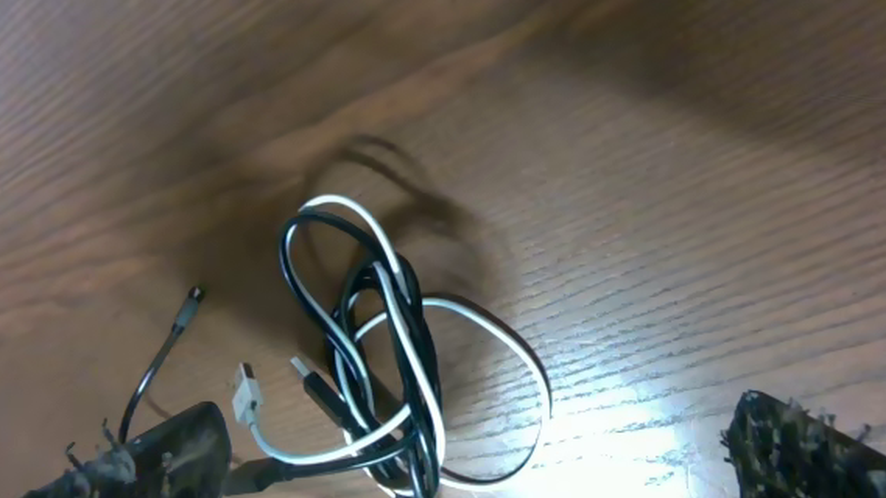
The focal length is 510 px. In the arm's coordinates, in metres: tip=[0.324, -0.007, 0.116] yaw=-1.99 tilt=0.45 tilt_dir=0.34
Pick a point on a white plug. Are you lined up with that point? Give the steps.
White plug: pixel (248, 399)
Going straight down, the gripper lands at: (563, 324)
Error right in the image ~ -0.163 m
Error up in the image ~ -0.051 m
Image right, in the arm's axes = (cos(yaw), sin(yaw)) = (cos(-1.99), sin(-1.99)) = (-0.407, -0.913)
Image up, in the arm's axes = (-sin(yaw), cos(yaw)) = (0.913, -0.407)
Move = error right * image right + error up * image up = -0.163 * (-0.407, -0.913) + (-0.051) * (0.913, -0.407) = (0.020, 0.170) m
New position = tip + move = (0.324, -0.007) + (0.020, 0.170) = (0.344, 0.163) m
Length of the move = sqrt(0.020**2 + 0.170**2) = 0.171 m
Lined up (within 0.02 m)? 0.171 >= 0.02, so no
